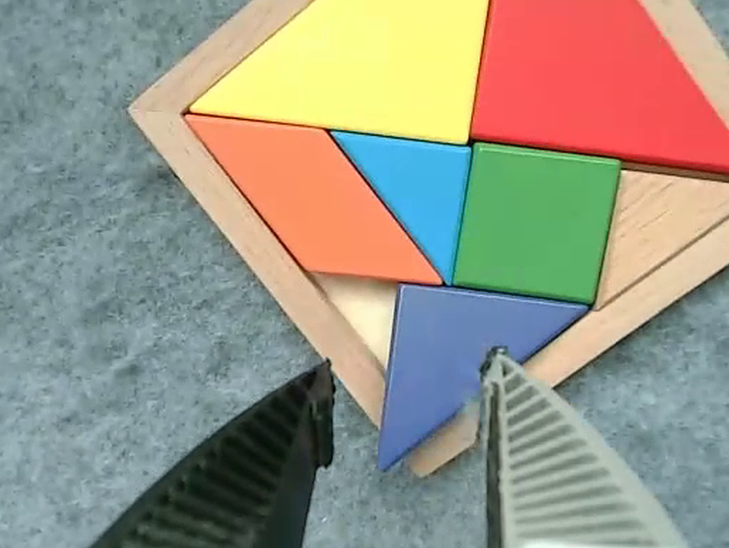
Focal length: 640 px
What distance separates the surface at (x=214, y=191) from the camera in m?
0.159 m
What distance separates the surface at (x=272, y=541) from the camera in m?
0.092 m
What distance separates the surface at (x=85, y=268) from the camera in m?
0.173 m
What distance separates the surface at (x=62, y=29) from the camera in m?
0.166 m
